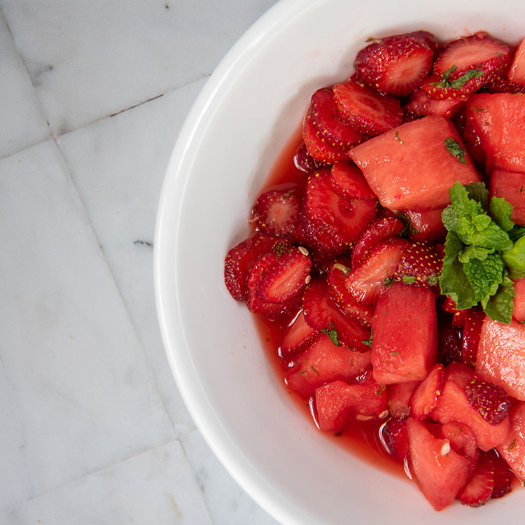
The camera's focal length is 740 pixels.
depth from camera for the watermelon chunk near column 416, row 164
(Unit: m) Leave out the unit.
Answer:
0.259
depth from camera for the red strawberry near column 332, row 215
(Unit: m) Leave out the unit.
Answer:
0.278
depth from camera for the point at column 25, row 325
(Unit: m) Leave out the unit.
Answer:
0.360
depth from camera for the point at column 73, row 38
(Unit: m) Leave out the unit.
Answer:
0.349
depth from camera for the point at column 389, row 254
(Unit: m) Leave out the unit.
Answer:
0.269
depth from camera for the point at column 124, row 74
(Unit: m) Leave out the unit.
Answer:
0.349
